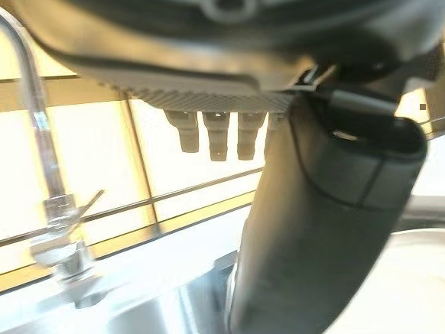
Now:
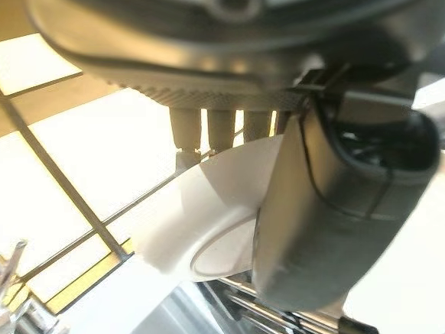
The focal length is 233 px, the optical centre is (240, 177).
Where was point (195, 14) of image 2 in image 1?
on the gripper
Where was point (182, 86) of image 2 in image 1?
on the gripper
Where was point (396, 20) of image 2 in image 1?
on the gripper
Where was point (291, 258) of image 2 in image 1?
on the gripper
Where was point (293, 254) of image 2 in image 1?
on the gripper
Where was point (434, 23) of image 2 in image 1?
on the gripper
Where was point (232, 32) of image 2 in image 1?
on the gripper
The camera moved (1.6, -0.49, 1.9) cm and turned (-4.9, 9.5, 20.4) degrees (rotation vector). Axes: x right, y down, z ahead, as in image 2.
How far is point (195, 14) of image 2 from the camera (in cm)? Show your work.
In image 1: it moves with the camera, so can't triangulate
Depth by eye ≈ 4.2 cm
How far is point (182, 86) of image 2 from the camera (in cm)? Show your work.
In image 1: it moves with the camera, so can't triangulate
Depth by eye ≈ 6.0 cm
